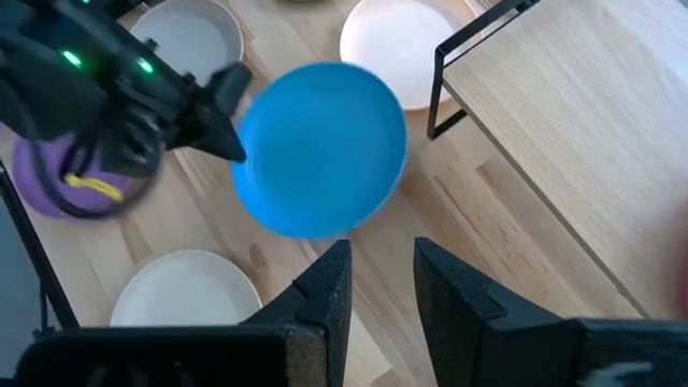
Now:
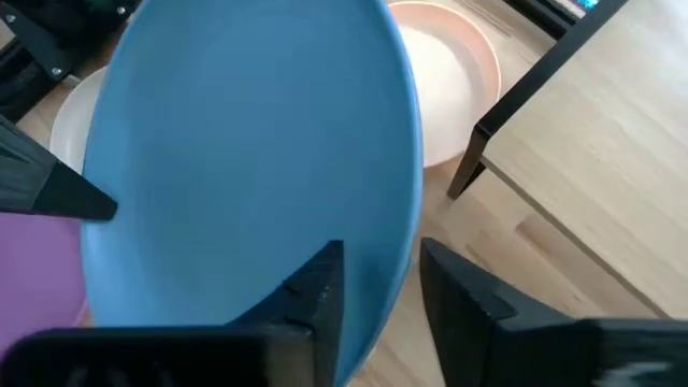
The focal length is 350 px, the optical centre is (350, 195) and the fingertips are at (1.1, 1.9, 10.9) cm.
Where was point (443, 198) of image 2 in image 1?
[424, 138]
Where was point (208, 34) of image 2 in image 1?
out of view
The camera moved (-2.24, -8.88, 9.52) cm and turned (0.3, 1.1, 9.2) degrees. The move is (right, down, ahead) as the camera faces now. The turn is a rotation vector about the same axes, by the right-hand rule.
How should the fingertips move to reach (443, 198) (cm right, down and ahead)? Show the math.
Same point in image 1: (424, 138)
Lens distortion: small
Without the rotation = (424, 138) rotated by (-0.3, -1.1, -9.2) degrees = (407, 130)
Parallax in y = 130 - 198 = -68 px
Pixels from centre = 130 - 195 = -65 px
Depth = (focal length * move down - pixels from centre * move ahead) / parallax = (350 * (-8.88) - (-65) * 9.52) / (-68) = (-3108 - (-618.8)) / (-68) = -2489.2 / (-68) = 36.6 cm
Right of the camera = (x - centre x) * depth / focal length = (443 - 350) * 36.6 / 350 = 9.7 cm
Down from the camera = (y - centre y) * depth / focal length = (198 - 195) * 36.6 / 350 = 0.3 cm
From the fingertips = (right, down, depth) - fingertips = (9.7, 0.3, 36.6) - (1.1, 1.9, 10.9) = (8.6, -1.6, 25.7) cm
Would the fingertips close on that exact spot? no
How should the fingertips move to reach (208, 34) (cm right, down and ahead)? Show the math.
Same point in image 1: out of view, so can't triangulate
Depth by eye ≈ 17.4 cm
Right of the camera ≈ -7.2 cm
Down from the camera ≈ -8.1 cm
From the fingertips = (right, down, depth) - fingertips = (-7.2, -8.1, 17.4) - (1.1, 1.9, 10.9) = (-8.3, -10.0, 6.5) cm
Would the fingertips close on that exact spot? no
